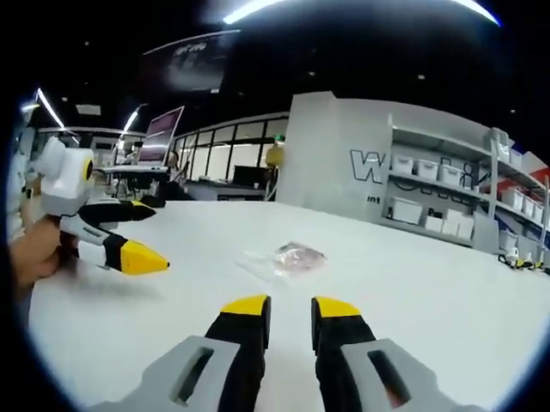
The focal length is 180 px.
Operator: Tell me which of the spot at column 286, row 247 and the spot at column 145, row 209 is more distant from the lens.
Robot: Between the spot at column 145, row 209 and the spot at column 286, row 247, the one that lies farther from the camera is the spot at column 286, row 247.
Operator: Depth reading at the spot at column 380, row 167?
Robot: From the viewpoint of this photo, the spot at column 380, row 167 is 2.34 meters away.
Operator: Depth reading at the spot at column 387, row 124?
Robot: By my estimate, the spot at column 387, row 124 is 2.20 meters from the camera.
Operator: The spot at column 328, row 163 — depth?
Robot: The camera's distance to the spot at column 328, row 163 comes out to 2.65 meters.
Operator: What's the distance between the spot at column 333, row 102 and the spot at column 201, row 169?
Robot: Between the spot at column 333, row 102 and the spot at column 201, row 169, the distance is 3.83 meters.
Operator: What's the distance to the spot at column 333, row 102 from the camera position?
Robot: In this image, the depth of the spot at column 333, row 102 is roughly 2.49 meters.
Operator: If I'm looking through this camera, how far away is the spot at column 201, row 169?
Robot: The distance from the camera to the spot at column 201, row 169 is 4.61 meters.
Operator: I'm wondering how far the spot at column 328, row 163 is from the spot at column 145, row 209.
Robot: The distance from the spot at column 145, row 209 to the spot at column 328, row 163 is 2.69 meters.
